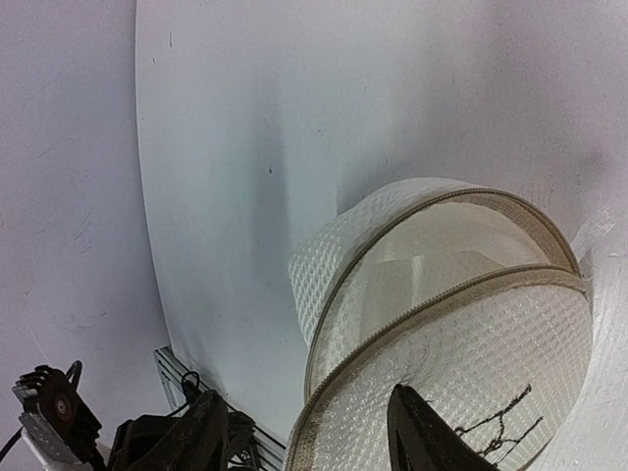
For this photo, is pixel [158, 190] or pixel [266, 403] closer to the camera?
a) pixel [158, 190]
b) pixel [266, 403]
b)

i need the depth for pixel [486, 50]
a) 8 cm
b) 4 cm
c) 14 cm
c)

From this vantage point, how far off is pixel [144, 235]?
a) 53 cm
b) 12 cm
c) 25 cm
a)

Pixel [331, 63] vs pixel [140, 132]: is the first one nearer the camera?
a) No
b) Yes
b)

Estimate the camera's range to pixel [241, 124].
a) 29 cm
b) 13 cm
a)

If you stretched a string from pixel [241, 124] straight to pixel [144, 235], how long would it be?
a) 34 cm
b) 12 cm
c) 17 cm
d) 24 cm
a)

